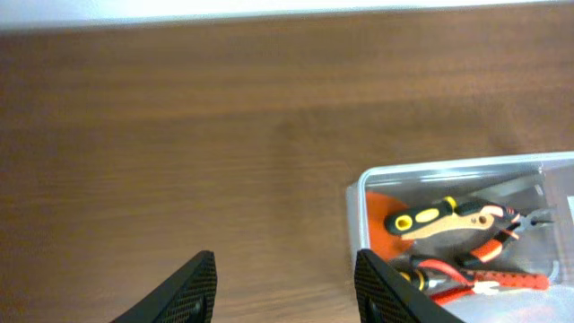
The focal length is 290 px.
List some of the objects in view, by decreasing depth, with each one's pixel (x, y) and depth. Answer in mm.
- clear plastic bin: [526, 183], 414 mm
- orange plastic object: [387, 246], 376 mm
- orange black pliers: [490, 250], 372 mm
- orange plastic object: [540, 282], 364 mm
- black yellow screwdriver: [422, 280], 358 mm

